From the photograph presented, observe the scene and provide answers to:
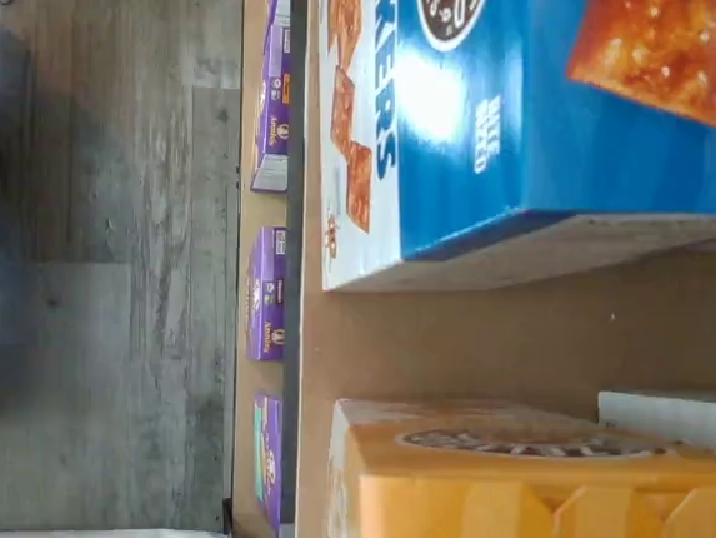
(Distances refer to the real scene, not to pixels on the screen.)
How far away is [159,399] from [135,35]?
1.619ft

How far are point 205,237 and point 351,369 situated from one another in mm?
742

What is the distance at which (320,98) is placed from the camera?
0.33 meters

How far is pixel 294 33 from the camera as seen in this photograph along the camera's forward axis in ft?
1.28

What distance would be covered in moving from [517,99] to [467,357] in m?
0.22

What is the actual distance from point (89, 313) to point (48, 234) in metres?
0.12

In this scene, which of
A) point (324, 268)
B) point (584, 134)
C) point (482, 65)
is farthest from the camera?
point (324, 268)

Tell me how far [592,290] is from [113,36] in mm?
878

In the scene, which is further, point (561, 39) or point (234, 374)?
point (234, 374)

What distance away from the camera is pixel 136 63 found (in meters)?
1.04

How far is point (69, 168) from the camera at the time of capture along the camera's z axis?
3.299 feet

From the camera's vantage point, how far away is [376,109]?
0.729 feet

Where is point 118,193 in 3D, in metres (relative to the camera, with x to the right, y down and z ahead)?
(-0.320, -0.101, 1.014)

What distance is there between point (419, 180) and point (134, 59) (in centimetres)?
95.2

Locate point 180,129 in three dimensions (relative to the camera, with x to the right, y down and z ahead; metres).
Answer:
(-0.243, -0.190, 1.040)

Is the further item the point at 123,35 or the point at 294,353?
the point at 123,35

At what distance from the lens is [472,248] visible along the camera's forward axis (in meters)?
0.17

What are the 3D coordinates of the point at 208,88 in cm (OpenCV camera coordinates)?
(-20.8, -25.0, 105.4)

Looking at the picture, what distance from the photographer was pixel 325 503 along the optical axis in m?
0.31

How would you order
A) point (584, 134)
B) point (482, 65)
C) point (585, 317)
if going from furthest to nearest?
1. point (585, 317)
2. point (482, 65)
3. point (584, 134)

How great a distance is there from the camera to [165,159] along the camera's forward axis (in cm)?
103.2

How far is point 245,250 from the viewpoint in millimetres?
973

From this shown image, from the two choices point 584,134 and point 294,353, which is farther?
point 294,353
